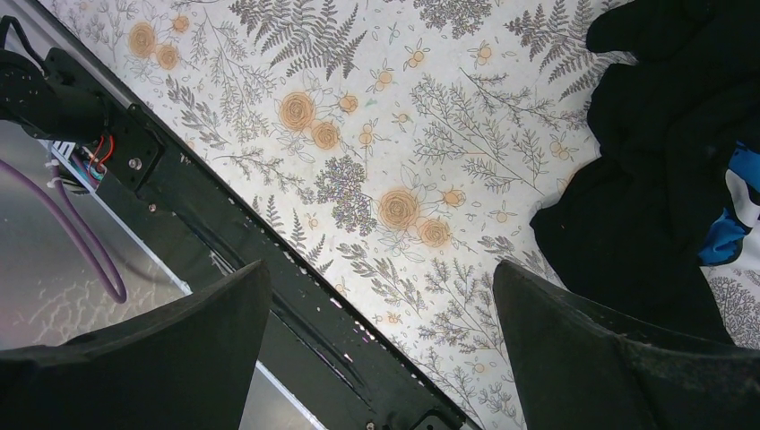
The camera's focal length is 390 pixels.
Operator: I need the distance from the fingertips to the black cloth at (621,233). In metres, please. Reply in plain English.
Robot: Looks like 0.231 m.
